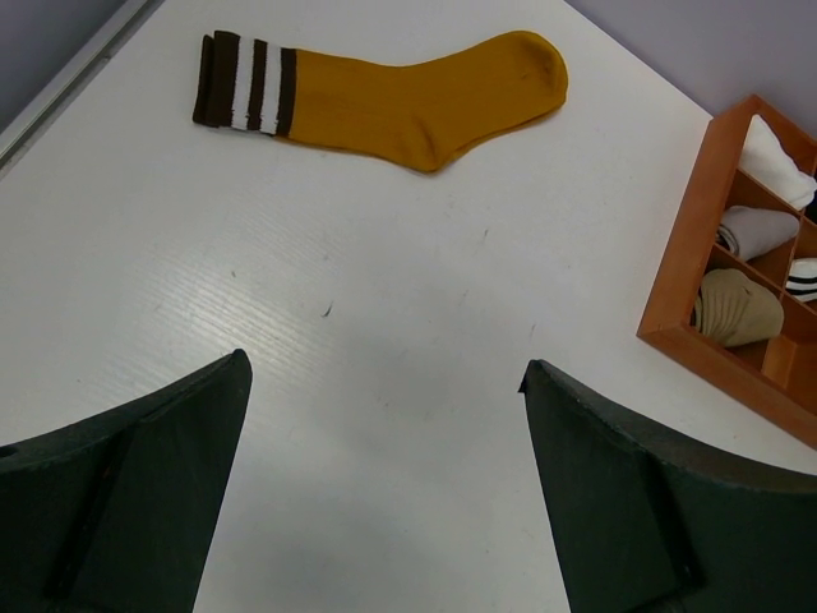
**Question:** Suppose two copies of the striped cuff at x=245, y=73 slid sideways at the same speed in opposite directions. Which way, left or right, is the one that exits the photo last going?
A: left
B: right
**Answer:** B

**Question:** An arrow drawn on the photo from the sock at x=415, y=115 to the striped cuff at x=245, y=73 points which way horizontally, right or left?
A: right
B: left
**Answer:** B

